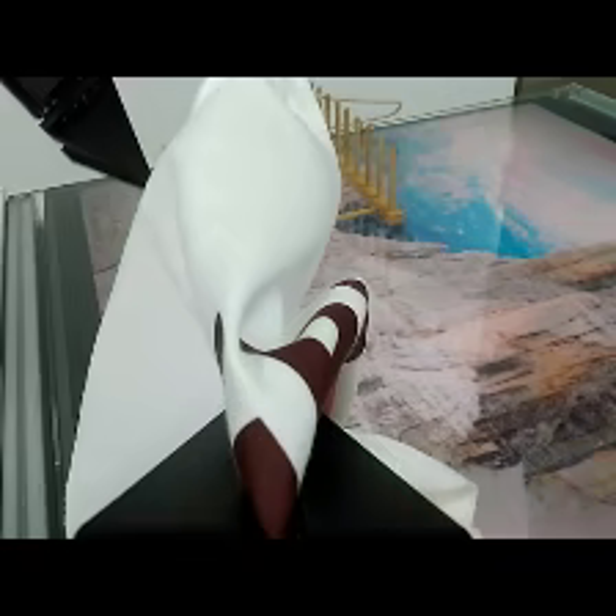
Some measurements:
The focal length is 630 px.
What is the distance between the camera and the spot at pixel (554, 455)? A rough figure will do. Roughly 0.51 metres from the viewpoint.
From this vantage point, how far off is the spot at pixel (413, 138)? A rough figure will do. It's 1.10 metres away.
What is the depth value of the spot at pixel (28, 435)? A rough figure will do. Around 0.56 metres.
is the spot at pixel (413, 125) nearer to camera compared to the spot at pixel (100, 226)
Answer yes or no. No
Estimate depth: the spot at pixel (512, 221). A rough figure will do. 0.83 metres.
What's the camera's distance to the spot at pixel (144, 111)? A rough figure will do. It's 1.00 metres away.
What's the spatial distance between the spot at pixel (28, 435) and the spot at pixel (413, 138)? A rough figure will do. Around 0.83 metres.
